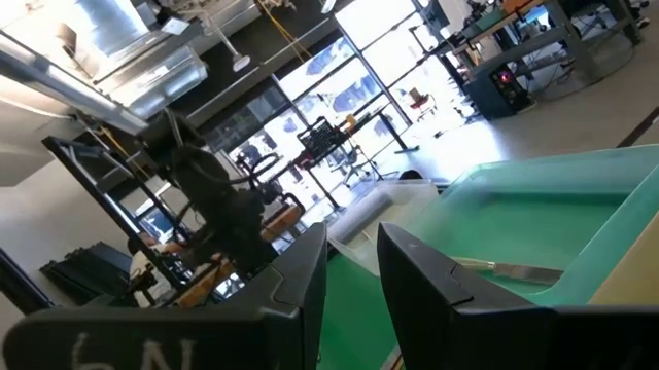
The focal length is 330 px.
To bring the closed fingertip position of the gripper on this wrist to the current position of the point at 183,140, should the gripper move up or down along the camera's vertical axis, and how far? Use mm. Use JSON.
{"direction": "up", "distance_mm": 80}

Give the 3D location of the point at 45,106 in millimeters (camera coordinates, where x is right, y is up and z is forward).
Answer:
(-2832, 787, 3312)

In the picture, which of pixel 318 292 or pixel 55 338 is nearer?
pixel 55 338

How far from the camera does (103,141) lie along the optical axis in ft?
13.151

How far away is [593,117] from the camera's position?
246.8 cm

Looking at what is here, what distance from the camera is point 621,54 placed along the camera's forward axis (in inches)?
123.17

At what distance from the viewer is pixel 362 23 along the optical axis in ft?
14.891

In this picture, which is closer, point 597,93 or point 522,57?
point 597,93

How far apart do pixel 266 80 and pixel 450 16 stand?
236.5 centimetres

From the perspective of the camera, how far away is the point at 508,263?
1.197 feet

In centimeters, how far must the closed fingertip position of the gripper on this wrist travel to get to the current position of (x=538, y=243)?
33.4

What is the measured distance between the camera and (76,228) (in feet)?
12.097

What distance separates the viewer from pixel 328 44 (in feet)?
14.872

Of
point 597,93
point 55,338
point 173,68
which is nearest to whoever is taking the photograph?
point 55,338

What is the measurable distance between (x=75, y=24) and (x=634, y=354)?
3.499 metres

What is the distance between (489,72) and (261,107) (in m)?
2.792

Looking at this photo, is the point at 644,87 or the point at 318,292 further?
the point at 644,87

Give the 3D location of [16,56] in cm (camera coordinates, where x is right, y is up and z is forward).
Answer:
(-195.9, 81.0, 208.6)

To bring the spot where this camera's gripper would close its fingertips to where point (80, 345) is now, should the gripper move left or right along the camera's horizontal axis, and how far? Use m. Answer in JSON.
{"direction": "left", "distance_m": 0.036}

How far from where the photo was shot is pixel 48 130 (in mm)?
3560

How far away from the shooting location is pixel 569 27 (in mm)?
3067

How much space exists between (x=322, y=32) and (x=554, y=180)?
462.3 centimetres

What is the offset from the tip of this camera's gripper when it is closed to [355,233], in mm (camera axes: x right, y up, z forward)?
(53, -99, 698)

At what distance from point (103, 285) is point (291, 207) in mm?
2390

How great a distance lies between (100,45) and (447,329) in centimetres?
367.6

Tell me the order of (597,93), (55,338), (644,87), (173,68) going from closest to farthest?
(55,338) < (644,87) < (597,93) < (173,68)

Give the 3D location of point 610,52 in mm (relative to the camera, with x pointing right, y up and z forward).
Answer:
(2812, 1325, 3322)
